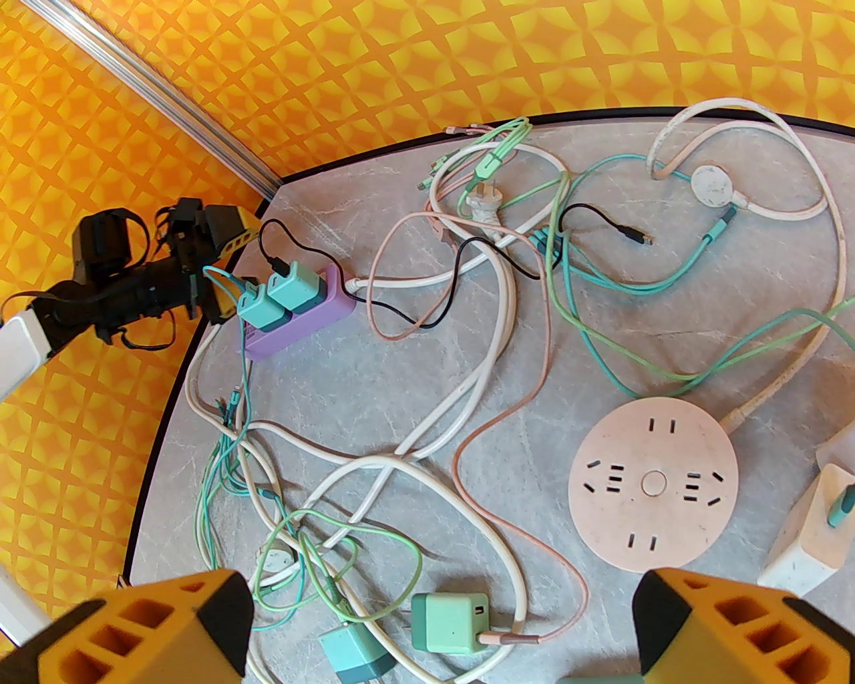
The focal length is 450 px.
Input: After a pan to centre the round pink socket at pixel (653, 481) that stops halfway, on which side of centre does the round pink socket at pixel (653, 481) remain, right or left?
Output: right
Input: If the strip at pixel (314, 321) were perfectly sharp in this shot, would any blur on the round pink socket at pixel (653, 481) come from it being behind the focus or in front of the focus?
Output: in front of the focus
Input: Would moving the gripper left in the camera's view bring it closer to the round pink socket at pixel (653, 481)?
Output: no
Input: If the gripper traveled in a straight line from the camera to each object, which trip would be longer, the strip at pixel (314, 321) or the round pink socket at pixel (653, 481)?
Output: the strip
